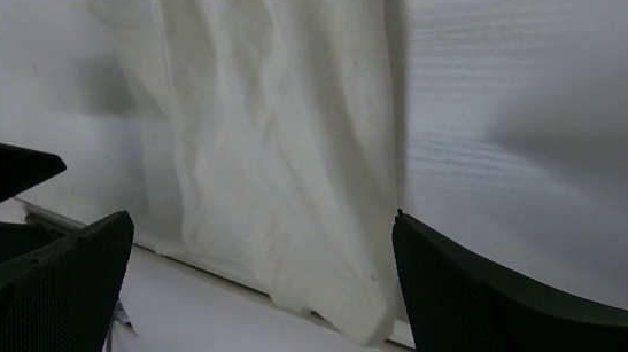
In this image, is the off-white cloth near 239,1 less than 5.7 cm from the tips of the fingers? No.
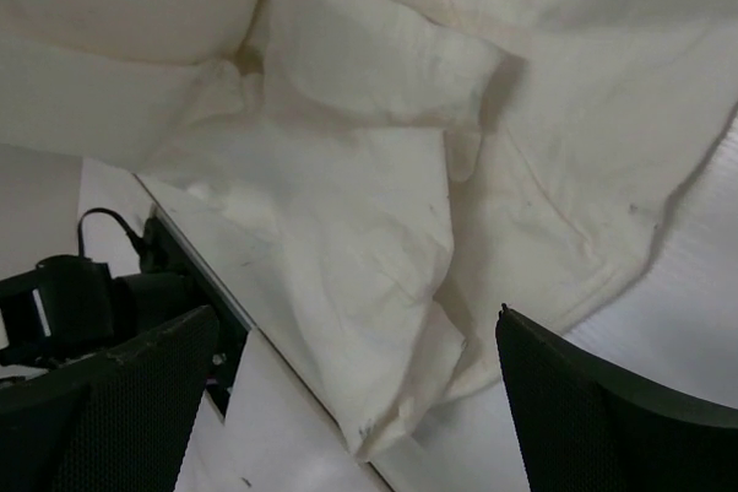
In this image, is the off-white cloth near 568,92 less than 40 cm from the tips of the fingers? Yes.
